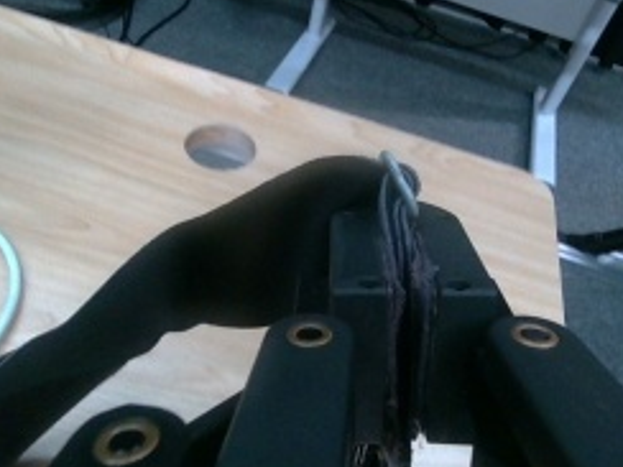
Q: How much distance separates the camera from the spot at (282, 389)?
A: 6.3 centimetres.
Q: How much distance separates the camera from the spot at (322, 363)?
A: 6.7 centimetres.
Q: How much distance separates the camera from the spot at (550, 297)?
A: 35.5 centimetres.
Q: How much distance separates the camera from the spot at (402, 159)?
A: 42.4 centimetres.
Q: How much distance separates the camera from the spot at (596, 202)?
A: 143.9 centimetres.
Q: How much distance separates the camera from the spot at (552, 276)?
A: 36.9 centimetres.
